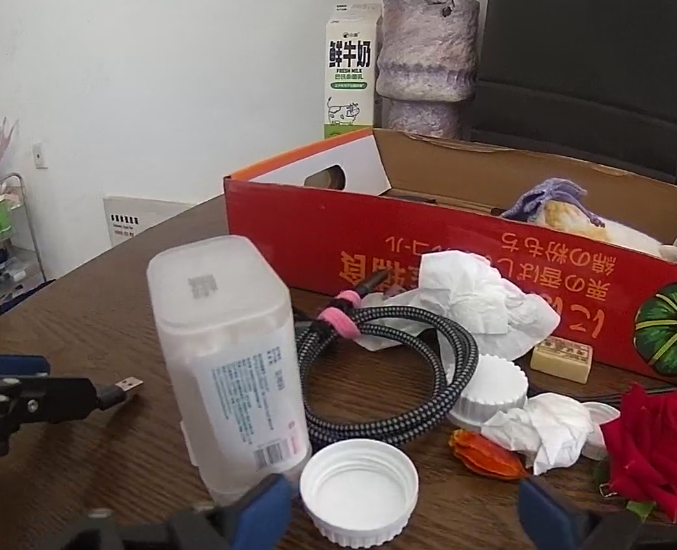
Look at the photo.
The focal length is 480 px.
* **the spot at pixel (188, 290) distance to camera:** 5.8 in
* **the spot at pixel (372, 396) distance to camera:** 8.6 in
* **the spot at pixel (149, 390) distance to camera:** 9.1 in
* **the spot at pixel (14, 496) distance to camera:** 6.5 in
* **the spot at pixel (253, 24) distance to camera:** 31.4 in
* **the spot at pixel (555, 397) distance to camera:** 7.0 in
